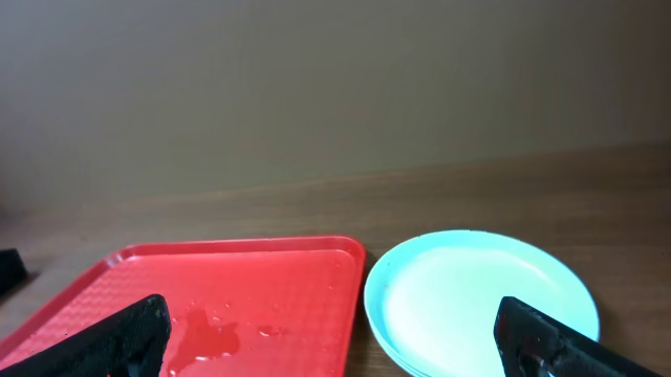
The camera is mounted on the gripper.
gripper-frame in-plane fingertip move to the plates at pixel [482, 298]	13.8 centimetres to the right, 15.3 centimetres down
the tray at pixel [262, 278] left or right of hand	Left
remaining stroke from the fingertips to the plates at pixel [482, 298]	17.1 centimetres
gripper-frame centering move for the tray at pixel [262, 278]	8.7 centimetres to the left, 20.1 centimetres down
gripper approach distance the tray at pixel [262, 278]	25.8 centimetres
